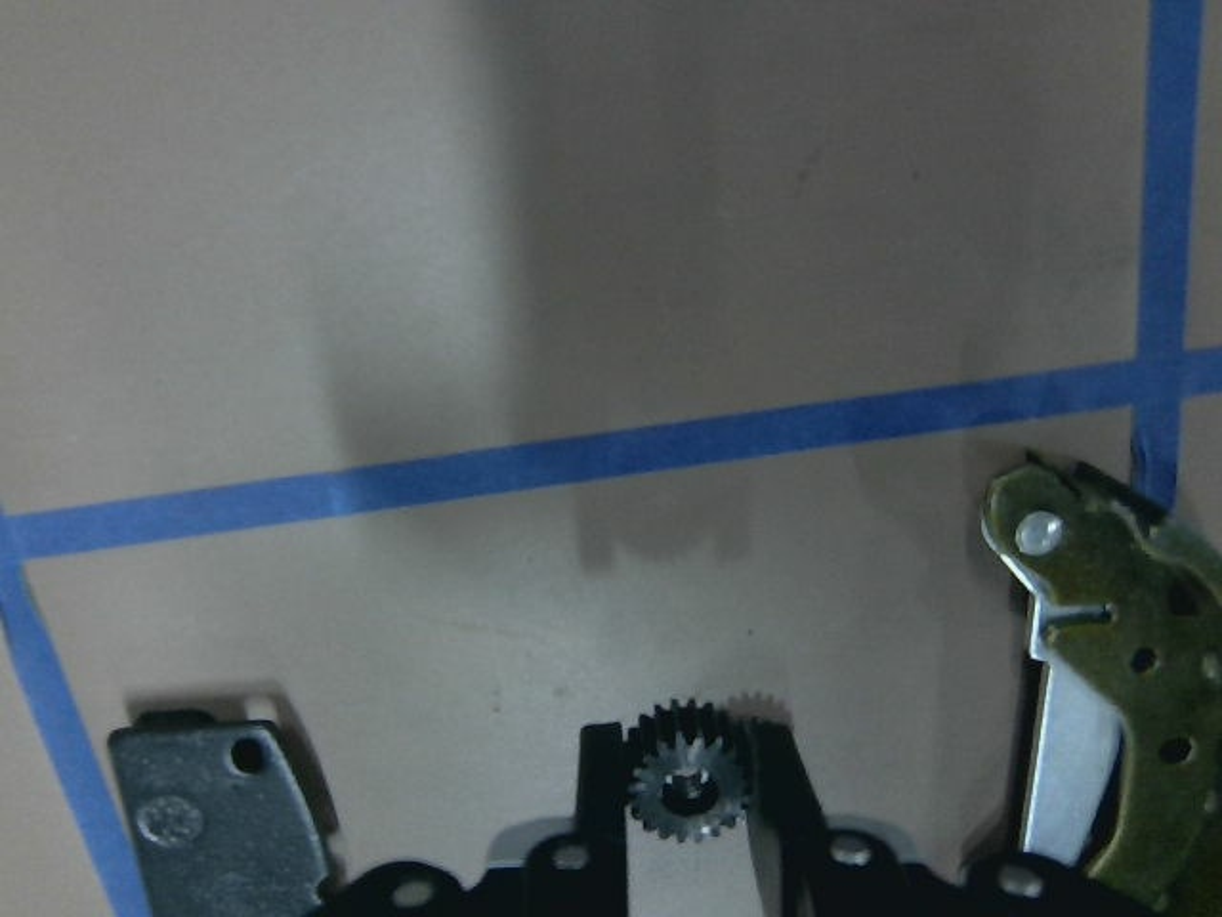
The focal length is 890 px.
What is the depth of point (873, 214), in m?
0.169
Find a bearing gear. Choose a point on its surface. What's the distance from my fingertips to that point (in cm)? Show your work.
Where the fingertips would meet: at (684, 779), depth ≈ 16.0 cm
Bearing gear: at (690, 788), depth ≈ 13.9 cm
Ahead = object depth − fingertip depth = 13.9 − 16.0 = -2.1 cm
Right of the fingertips ≈ -0.1 cm
Down from the fingertips ≈ -0.6 cm
Straight-line distance = √(ahead² + right² + down²) = √((-2.1)² + (-0.1)² + (-0.6)²) = 2.2 cm
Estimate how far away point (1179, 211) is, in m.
0.172
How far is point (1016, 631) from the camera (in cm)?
20.0
